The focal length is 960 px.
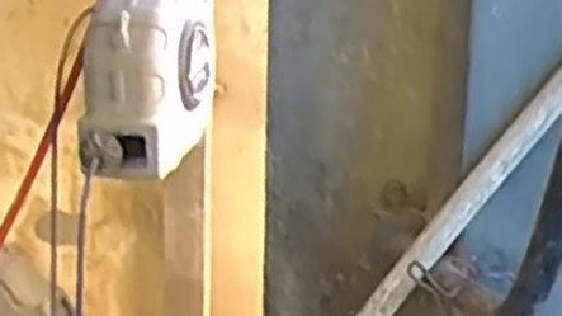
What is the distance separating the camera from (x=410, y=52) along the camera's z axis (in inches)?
30.65

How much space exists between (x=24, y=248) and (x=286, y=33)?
3.872 feet

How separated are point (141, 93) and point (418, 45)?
0.750m

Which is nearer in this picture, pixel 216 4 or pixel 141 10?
pixel 141 10

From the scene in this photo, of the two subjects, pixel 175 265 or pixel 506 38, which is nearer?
pixel 506 38

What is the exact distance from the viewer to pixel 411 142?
30.67 inches

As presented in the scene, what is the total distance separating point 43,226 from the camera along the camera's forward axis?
1775mm

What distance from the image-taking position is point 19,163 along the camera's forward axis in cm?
200.7

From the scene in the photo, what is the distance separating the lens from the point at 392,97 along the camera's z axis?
0.784 meters

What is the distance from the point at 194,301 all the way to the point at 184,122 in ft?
1.439

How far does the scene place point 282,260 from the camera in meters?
0.804

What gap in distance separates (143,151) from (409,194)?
742 mm

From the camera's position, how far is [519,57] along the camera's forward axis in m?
0.656

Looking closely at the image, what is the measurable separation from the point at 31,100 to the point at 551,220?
5.181ft

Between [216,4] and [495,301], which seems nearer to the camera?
[495,301]

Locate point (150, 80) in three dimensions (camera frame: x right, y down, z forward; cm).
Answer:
(-19.6, -11.6, 145.8)

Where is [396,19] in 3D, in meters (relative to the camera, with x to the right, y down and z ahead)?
(0.093, -0.112, 0.774)

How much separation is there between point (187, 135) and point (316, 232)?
0.789m

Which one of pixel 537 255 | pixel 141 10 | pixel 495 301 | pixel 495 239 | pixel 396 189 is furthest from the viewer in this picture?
pixel 141 10

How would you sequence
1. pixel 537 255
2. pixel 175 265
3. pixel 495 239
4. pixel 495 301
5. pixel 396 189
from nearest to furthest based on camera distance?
pixel 537 255
pixel 495 301
pixel 495 239
pixel 396 189
pixel 175 265

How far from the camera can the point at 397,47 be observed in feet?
2.554

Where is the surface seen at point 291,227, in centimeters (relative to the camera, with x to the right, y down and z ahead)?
(0.8, 5.8, 79.8)

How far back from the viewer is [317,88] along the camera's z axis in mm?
788
